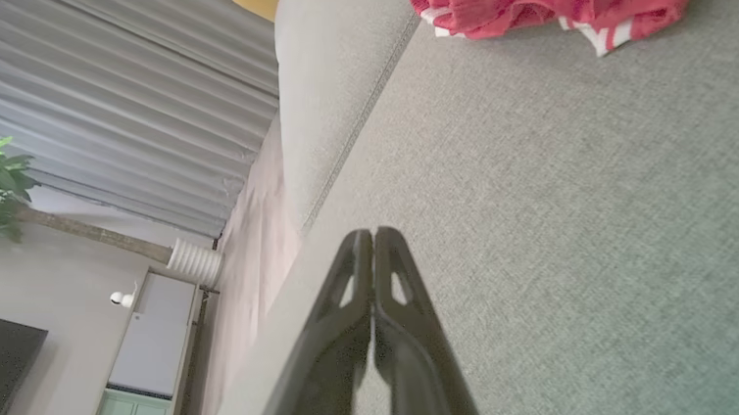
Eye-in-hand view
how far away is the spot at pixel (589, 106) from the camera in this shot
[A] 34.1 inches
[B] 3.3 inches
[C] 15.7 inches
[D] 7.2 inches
D
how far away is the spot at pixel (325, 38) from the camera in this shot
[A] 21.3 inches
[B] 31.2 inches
B
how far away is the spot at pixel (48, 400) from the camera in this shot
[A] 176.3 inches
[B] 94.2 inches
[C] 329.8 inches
B
